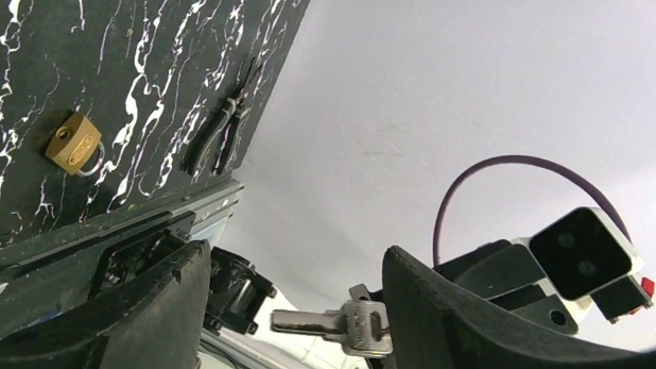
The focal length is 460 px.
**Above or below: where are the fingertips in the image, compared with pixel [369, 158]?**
The fingertips appear below pixel [369, 158] in the image.

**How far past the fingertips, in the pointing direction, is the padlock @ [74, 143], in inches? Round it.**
6 in along the approach axis.

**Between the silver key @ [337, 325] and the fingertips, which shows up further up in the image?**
The fingertips are further up in the image.

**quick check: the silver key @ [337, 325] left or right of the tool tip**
Right!

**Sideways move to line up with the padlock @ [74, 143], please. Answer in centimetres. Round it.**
I'd say 15 cm to the left.

